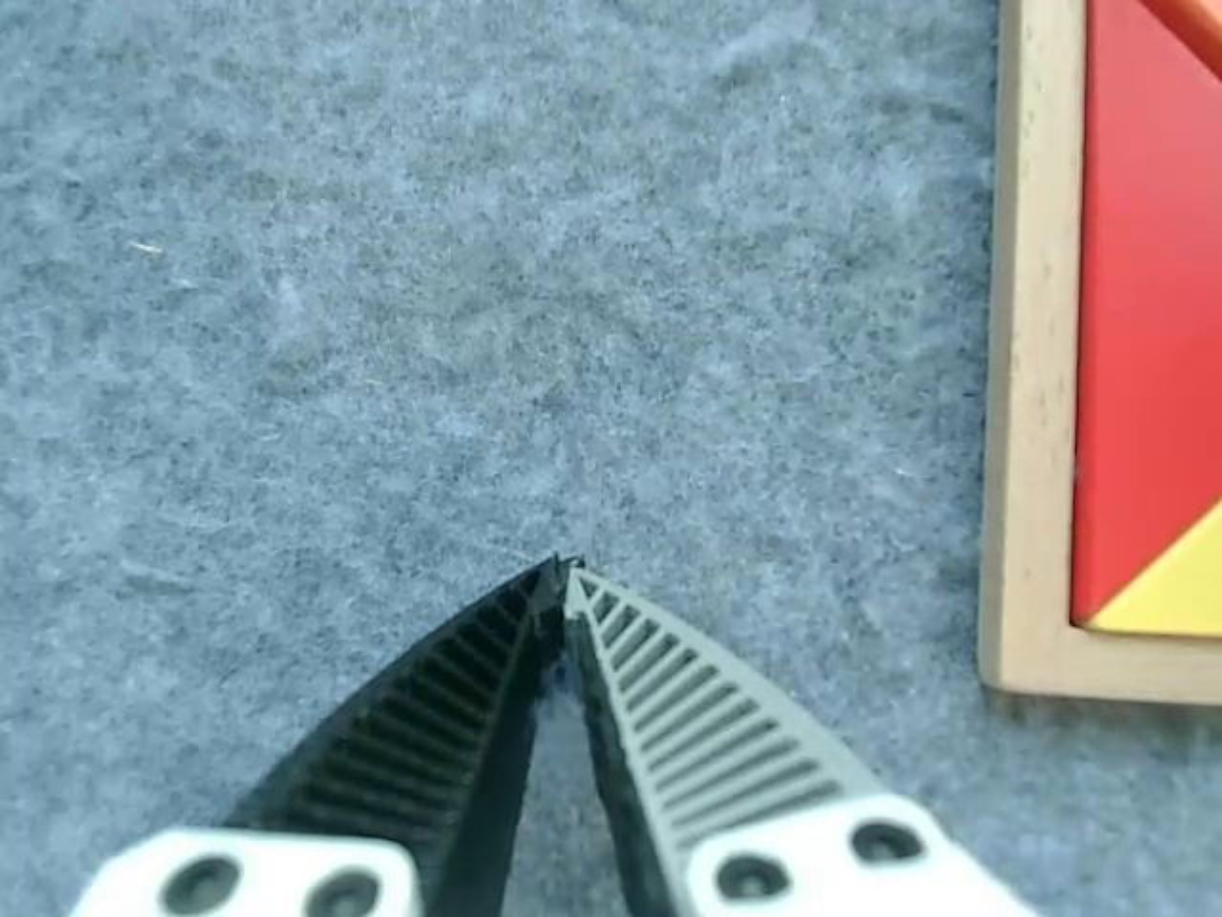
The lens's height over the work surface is 5.3 inches.
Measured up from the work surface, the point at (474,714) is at 1.4 inches.
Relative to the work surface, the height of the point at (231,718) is 0.0 inches.
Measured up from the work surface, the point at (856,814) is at 2.1 inches.
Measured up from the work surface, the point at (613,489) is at 0.0 inches.
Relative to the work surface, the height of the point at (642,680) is 1.3 inches.
